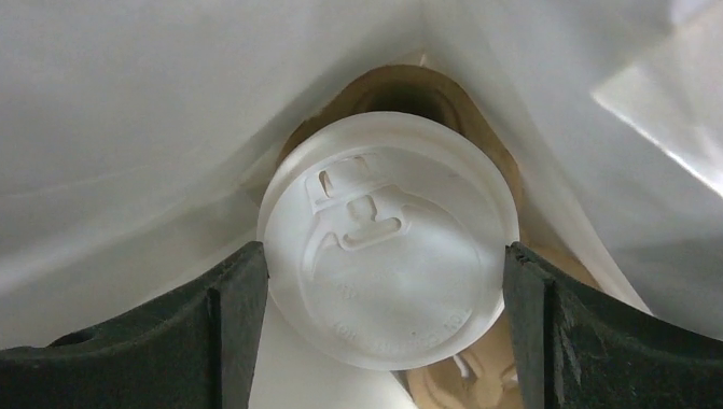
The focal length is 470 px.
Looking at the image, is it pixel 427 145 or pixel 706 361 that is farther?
pixel 427 145

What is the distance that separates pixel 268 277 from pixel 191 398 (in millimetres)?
62

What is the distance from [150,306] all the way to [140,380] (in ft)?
0.079

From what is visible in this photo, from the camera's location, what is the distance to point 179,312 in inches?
3.54

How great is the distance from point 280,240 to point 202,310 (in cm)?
5.4

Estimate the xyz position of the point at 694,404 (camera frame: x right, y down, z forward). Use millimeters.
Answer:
(39, 24, 53)

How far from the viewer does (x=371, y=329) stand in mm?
159

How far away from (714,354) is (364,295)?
0.344 feet

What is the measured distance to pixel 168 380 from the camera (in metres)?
0.081

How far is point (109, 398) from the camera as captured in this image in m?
0.065

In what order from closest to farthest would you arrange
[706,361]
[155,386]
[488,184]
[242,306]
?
[706,361] → [155,386] → [242,306] → [488,184]

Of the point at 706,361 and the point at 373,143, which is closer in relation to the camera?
the point at 706,361

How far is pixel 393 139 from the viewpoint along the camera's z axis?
13.5 centimetres

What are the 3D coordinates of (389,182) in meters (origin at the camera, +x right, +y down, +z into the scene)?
(0.009, -0.007, 0.140)

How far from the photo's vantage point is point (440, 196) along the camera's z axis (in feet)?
0.459

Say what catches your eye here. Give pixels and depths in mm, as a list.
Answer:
- takeout coffee (390, 244): 147 mm

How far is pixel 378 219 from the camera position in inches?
5.72

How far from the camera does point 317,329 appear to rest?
161mm
